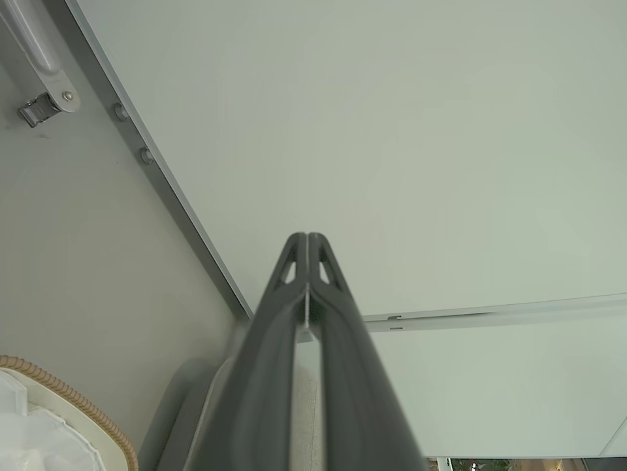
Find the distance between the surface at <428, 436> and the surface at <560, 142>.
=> A straight line from the surface at <428, 436> to the surface at <560, 142> would be 110.3cm long.
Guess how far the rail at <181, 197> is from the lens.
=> The picture puts the rail at <181, 197> at a depth of 68.5cm.
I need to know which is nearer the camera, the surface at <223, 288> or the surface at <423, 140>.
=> In the comparison between the surface at <223, 288> and the surface at <423, 140>, the closer to the camera is the surface at <423, 140>.
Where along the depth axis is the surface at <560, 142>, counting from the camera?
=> The surface at <560, 142> has a depth from the camera of 52.2cm.
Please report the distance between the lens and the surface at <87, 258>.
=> The surface at <87, 258> sits 52.5cm from the camera.
